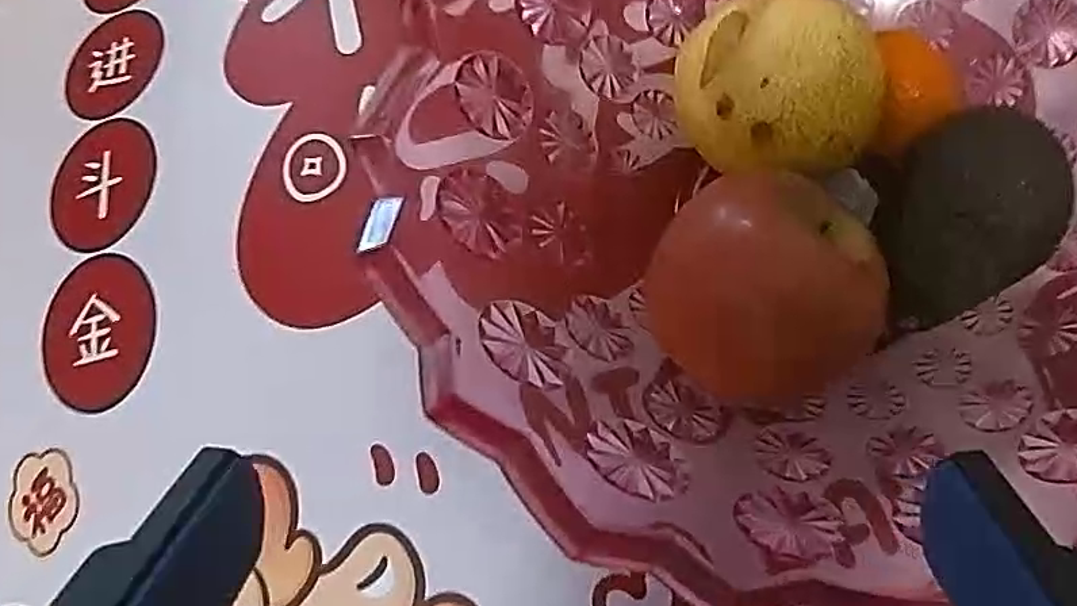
Determine the physical width of the red apple at (763, 284). [millimetres] Just the number.
Answer:
63
How far does the yellow fruit at (778, 77) lie from the point of view of this shot (millimetres)? Just the number.
Answer:
230
